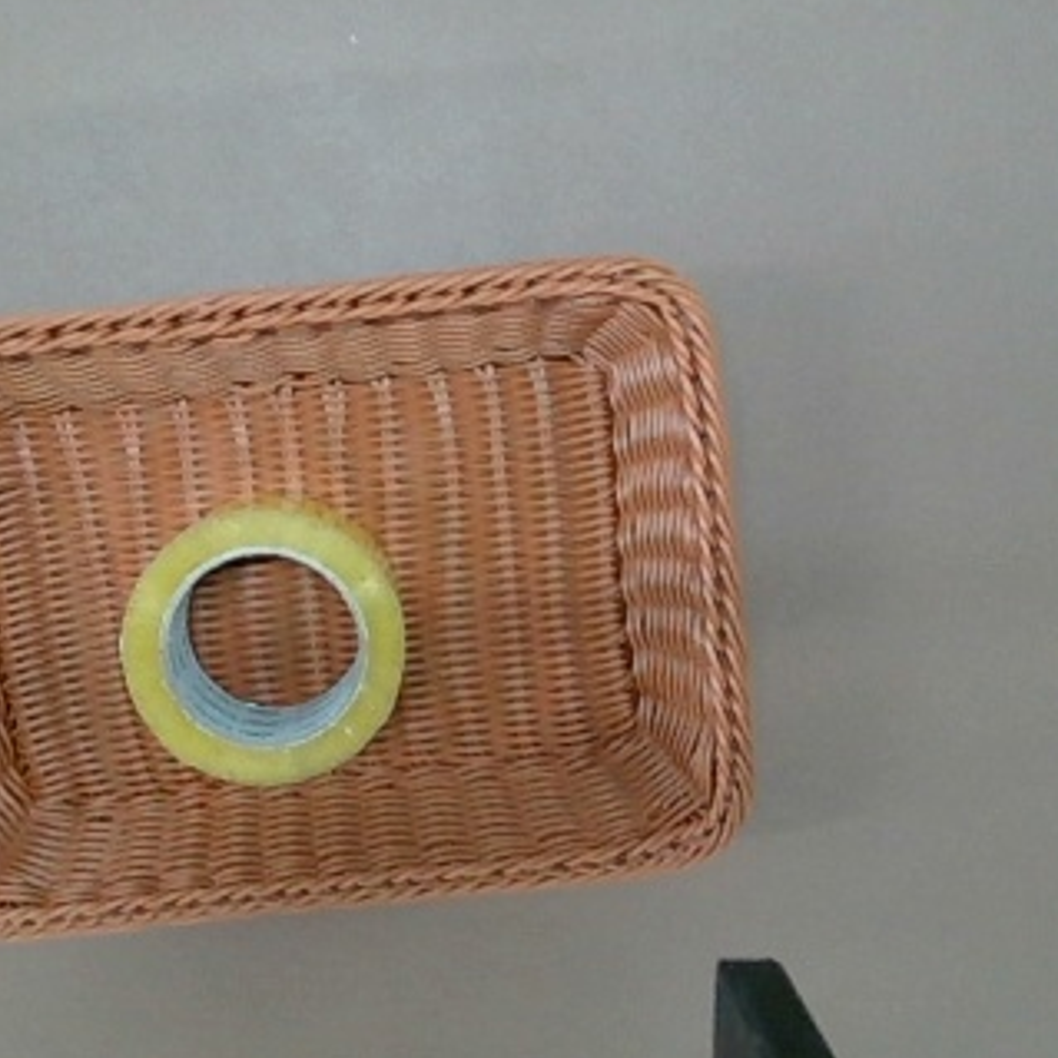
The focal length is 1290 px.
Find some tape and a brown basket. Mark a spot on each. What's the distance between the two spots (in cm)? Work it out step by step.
Tape: pixel (247, 741), depth ≈ 51.7 cm
Brown basket: pixel (519, 426), depth ≈ 54.6 cm
Gap in the image plane ≈ 17.0 cm
Depth gap = 54.6 − 51.7 = 2.9 cm
Total distance = √(gap in the image plane² + depth gap²) = √(17.0² + 2.9²) = 17.2 cm
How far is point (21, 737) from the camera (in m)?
0.558
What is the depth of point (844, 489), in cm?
55.4
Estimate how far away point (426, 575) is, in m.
0.555
